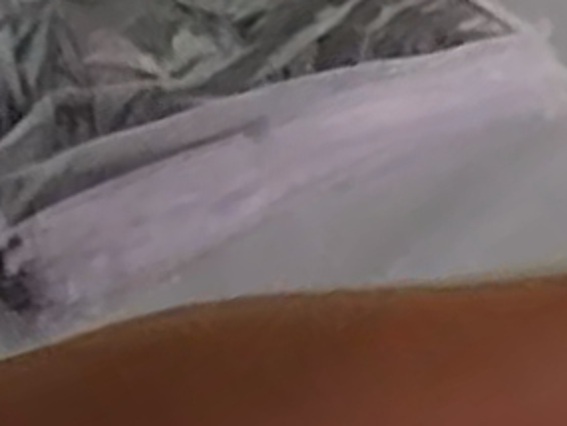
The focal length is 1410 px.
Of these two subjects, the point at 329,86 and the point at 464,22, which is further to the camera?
the point at 464,22

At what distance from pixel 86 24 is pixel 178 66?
0.059 m

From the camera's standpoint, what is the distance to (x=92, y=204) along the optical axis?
29.06 inches

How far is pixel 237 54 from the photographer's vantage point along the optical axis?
0.868 m

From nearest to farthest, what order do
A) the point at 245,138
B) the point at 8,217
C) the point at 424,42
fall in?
the point at 8,217 < the point at 245,138 < the point at 424,42

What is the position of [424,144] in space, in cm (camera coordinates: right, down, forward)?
(8.7, -4.2, 87.0)

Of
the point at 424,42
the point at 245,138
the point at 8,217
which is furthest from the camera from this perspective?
the point at 424,42

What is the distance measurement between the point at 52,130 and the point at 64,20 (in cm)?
11.1

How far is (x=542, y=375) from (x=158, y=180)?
48.5 centimetres

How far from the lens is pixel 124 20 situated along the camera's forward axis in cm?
87.0

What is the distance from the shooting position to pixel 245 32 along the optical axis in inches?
34.57

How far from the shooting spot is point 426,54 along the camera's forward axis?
85.3cm

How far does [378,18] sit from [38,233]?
11.22 inches

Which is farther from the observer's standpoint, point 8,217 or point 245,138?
point 245,138

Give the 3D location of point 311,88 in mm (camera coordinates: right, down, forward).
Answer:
(16, -71, 809)

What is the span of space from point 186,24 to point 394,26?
13.3 cm

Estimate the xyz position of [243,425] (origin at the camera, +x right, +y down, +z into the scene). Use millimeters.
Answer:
(-9, 48, 321)

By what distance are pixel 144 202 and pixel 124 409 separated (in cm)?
44.5

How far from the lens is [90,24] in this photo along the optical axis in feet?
2.759

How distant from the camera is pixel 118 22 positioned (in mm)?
866

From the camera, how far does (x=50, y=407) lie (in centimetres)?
33.0

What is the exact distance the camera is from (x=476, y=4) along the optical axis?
92.6 cm
